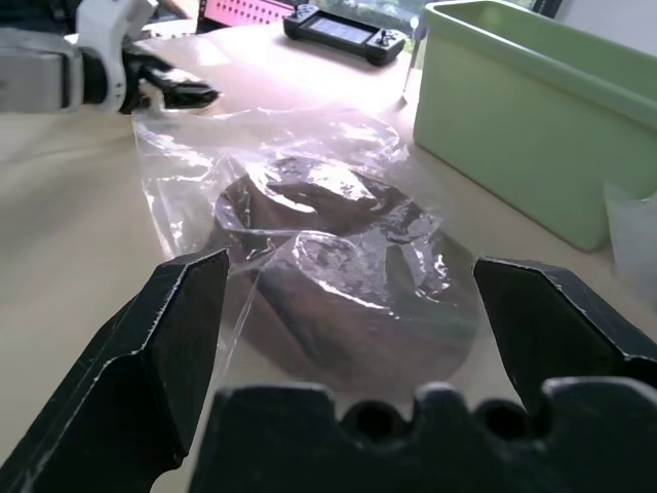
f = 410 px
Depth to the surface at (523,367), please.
7.9 cm
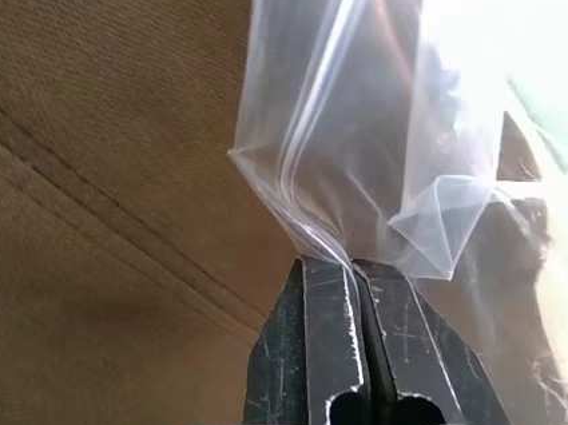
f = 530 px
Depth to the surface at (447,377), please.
6.4 cm
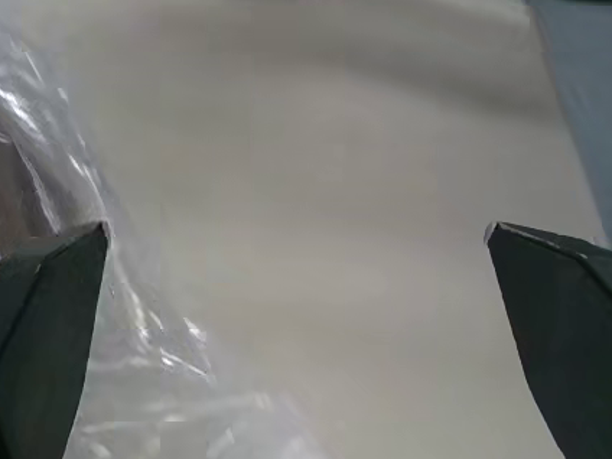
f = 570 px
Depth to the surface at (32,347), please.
6.7 cm
